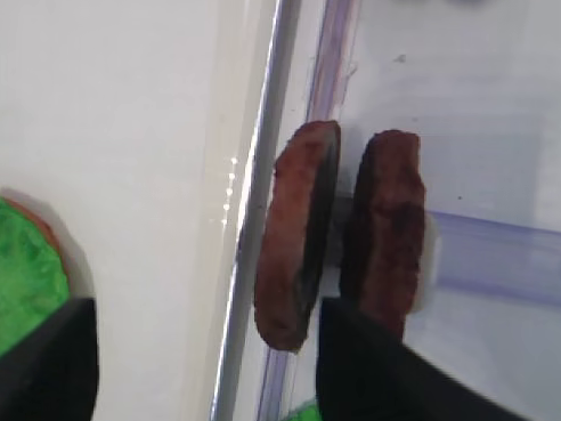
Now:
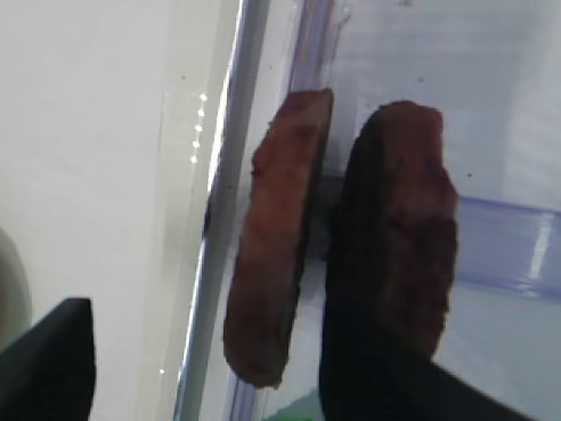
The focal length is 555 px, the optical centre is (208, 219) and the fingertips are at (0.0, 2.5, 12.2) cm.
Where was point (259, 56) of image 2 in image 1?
[283, 102]
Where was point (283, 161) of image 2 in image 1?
[296, 164]
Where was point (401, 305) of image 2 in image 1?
[384, 267]
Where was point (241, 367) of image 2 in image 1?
[266, 327]
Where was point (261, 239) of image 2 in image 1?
[280, 219]
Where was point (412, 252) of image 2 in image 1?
[390, 229]
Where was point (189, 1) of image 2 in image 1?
[228, 59]
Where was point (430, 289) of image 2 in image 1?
[405, 254]
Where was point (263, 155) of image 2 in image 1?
[282, 161]
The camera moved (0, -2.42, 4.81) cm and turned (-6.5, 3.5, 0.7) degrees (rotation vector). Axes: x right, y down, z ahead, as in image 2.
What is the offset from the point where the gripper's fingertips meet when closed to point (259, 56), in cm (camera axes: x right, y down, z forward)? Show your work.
Match in image 1: (283, 102)
Lens distortion: small
Corrected for the turn = (283, 102) rotated by (6.5, -3.5, -0.7) degrees = (249, 35)
Disparity in y = 35 − 56 = -21 px
Pixels from centre = 35 − 219 = -184 px
Depth = (focal length × move down − pixels from centre × move ahead) / disparity = (555 × (-2.42) − (-184) × 4.81) / (-21) = (-1343.1 − (-885.04)) / (-21) = -458.06 / (-21) = 21.8 cm
Right of the camera = (x − centre x) × depth / focal length = (259 − 208) × 21.8 / 555 = 2.0 cm
Down from the camera = (y − centre y) × depth / focal length = (56 − 219) × 21.8 / 555 = -6.4 cm
Offset = (right, down, depth) − fingertips = (2.0, -6.4, 21.8) − (0.0, 2.5, 12.2) = (2.0, -8.9, 9.6) cm
Between the fingers? no
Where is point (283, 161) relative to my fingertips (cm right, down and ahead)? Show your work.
Match in image 1: (296, 164)
Lens distortion: small
Corrected for the turn = (296, 164) rotated by (6.5, -3.5, -0.7) degrees = (262, 99)
Disparity in y = 99 − 161 = -62 px
Pixels from centre = 99 − 219 = -120 px
Depth = (focal length × move down − pixels from centre × move ahead) / disparity = (555 × (-2.42) − (-120) × 4.81) / (-62) = (-1343.1 − (-577.2)) / (-62) = -765.9 / (-62) = 12.4 cm
Right of the camera = (x − centre x) × depth / focal length = (283 − 208) × 12.4 / 555 = 1.7 cm
Down from the camera = (y − centre y) × depth / focal length = (161 − 219) × 12.4 / 555 = -1.3 cm
Offset = (right, down, depth) − fingertips = (1.7, -1.3, 12.4) − (0.0, 2.5, 12.2) = (1.7, -3.8, 0.2) cm
Between the fingers? no
